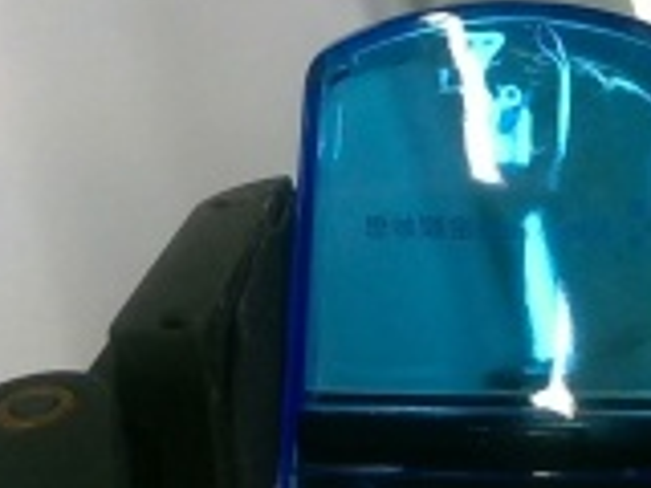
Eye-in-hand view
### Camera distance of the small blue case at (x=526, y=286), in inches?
approx. 3.4 in

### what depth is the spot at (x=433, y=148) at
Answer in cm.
approx. 8.7 cm

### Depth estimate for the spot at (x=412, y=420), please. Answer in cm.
approx. 8.4 cm

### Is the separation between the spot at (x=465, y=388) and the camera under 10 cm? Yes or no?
yes

